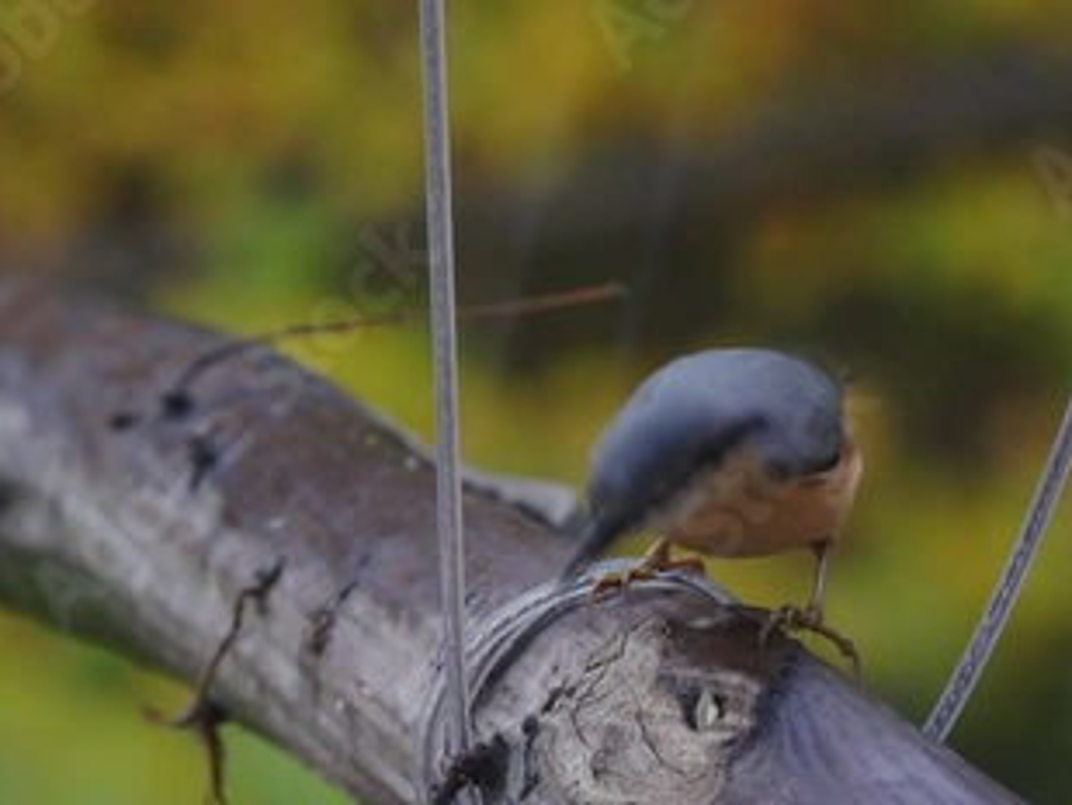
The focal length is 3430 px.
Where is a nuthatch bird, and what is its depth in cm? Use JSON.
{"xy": [726, 470], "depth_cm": 87.6}
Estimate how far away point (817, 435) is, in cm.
87.6
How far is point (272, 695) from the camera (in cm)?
109.0
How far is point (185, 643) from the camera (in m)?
1.152
